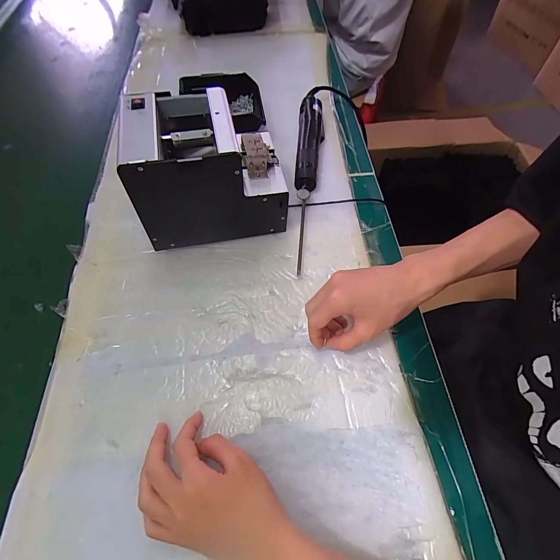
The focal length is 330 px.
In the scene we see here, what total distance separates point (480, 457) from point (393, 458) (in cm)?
9.0

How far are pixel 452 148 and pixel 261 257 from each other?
3.085ft

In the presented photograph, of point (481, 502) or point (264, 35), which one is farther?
point (264, 35)

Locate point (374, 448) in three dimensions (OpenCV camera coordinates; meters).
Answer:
(0.093, 0.167, 0.324)

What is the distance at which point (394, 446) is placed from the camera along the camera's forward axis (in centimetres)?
32.2

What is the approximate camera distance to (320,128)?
1.784ft

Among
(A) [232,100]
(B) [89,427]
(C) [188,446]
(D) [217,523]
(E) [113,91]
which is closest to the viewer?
(D) [217,523]

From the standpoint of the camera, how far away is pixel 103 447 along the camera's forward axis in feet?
1.058

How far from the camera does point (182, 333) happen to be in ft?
1.260

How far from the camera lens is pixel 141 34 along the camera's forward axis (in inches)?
30.06

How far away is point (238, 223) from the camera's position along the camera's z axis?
0.425 m

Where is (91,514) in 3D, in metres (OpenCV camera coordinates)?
(-0.171, 0.212, 0.296)

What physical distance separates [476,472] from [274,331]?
245 millimetres

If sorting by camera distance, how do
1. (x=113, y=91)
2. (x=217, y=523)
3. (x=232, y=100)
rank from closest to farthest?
1. (x=217, y=523)
2. (x=232, y=100)
3. (x=113, y=91)

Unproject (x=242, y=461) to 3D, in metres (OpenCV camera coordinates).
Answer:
(-0.032, 0.156, 0.282)

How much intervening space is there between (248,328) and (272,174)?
195mm

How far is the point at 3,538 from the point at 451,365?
18.33 inches

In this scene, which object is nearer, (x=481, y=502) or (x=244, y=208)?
(x=481, y=502)

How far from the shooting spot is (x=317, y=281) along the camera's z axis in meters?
0.421

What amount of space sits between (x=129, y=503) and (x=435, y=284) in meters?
0.352

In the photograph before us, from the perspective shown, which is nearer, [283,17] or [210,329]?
[210,329]

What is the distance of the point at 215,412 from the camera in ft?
1.109

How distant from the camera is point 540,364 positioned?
0.274 m
